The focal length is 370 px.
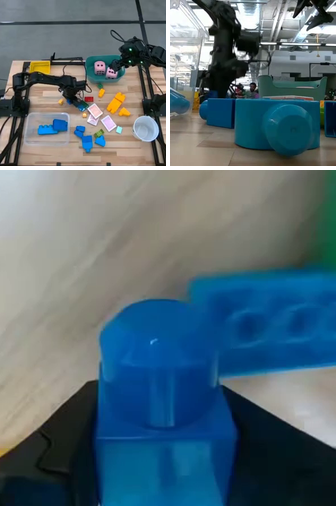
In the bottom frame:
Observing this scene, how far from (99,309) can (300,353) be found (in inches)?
2.54

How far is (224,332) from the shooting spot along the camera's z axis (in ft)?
0.37

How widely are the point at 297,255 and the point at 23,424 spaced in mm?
110

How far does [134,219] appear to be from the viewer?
10.6 centimetres

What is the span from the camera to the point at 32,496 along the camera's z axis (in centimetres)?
4.2

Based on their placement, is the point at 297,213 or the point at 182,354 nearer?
the point at 182,354

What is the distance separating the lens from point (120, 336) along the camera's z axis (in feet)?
0.25

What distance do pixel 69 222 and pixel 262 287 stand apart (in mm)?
58

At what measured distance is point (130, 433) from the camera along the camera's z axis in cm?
7.5

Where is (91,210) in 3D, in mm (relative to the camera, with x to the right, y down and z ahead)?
(-22, -36, 102)

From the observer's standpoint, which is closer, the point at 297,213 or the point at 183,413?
the point at 183,413

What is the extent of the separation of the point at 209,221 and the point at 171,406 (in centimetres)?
6.1

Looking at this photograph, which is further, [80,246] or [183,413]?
[80,246]

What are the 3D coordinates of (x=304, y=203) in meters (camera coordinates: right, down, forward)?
(0.040, -0.040, 0.113)

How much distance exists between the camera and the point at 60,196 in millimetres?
99

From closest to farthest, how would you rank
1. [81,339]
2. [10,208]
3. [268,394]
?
[10,208], [81,339], [268,394]

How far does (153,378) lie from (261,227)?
66 mm

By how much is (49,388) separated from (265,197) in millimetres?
92

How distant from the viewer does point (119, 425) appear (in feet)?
0.25

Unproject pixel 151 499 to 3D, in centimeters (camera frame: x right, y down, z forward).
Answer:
(-0.4, 3.6, 8.1)

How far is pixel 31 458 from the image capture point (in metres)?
0.06

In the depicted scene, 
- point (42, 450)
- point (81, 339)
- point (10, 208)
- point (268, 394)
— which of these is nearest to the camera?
point (42, 450)

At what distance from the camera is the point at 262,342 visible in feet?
0.38
